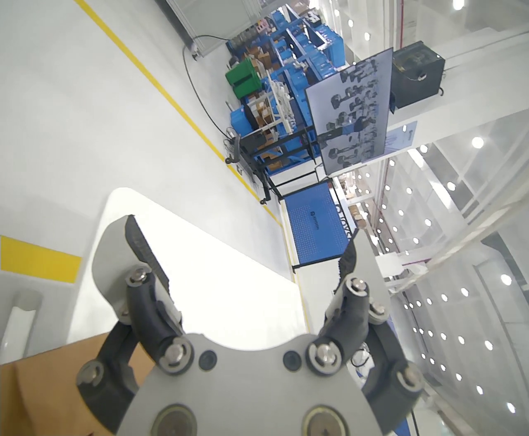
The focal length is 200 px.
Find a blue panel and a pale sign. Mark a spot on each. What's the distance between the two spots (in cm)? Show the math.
Blue panel: at (318, 224), depth ≈ 375.8 cm
Pale sign: at (401, 136), depth ≈ 300.0 cm
Difference in the image plane ≈ 177.0 cm
Depth difference = 375.8 − 300.0 = 75.8 cm
Straight-line distance = √(difference in the image plane² + depth difference²) = √(177.0² + 75.8²) = 192.5 cm
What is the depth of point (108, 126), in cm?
99.0
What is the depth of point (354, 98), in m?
1.943
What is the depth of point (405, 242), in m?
5.695
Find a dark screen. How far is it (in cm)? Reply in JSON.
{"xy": [356, 112], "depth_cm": 206.6}
